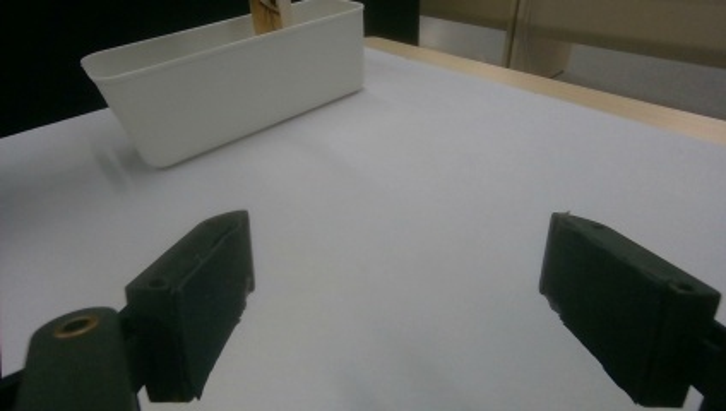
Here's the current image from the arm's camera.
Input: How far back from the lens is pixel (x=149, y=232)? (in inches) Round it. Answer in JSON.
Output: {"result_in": 11}
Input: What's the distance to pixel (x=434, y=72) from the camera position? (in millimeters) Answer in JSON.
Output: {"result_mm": 487}
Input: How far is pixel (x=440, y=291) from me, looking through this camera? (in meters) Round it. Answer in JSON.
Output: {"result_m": 0.23}
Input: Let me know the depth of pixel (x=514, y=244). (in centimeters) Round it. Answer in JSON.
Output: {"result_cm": 25}
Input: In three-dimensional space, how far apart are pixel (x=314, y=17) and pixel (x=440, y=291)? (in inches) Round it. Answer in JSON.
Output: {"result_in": 15}
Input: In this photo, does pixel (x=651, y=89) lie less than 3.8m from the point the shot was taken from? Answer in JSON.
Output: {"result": true}
